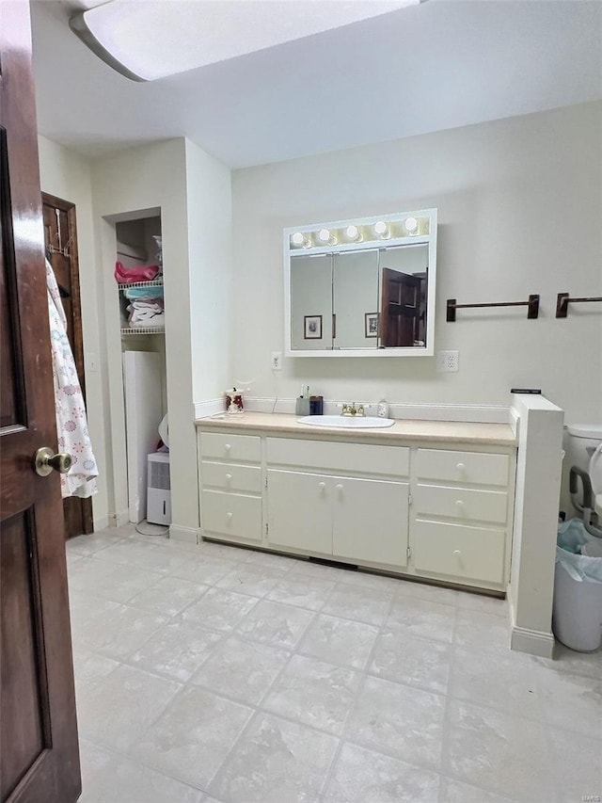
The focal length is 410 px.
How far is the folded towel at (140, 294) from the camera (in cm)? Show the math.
Edge pixels: (122, 292), (163, 293)
Physical size ≈ 26.7 cm
Apparent size = √((163 − 122)² + (293 − 292)²) = 41 px
Distance = focal length × physical size ÷ apparent size = 410 × 26.7 ÷ 41 = 267.0 cm
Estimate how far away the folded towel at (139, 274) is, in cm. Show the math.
Edge pixels: (114, 270), (158, 274)
Physical size ≈ 29.2 cm
Apparent size = √((158 − 114)² + (274 − 270)²) = 44 px
Distance = focal length × physical size ÷ apparent size = 410 × 29.2 ÷ 44 = 272.1 cm
